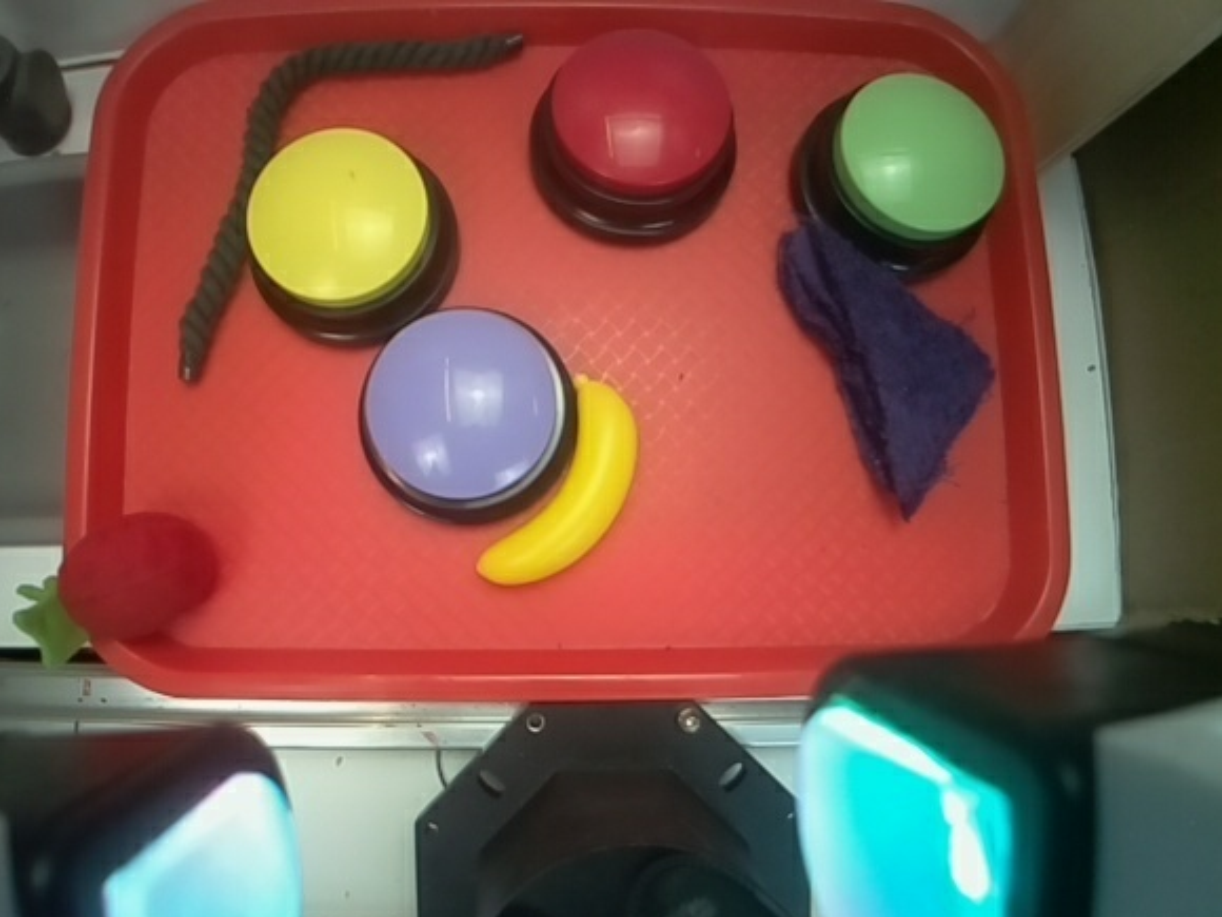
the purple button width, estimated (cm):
8.1
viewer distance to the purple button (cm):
25.6
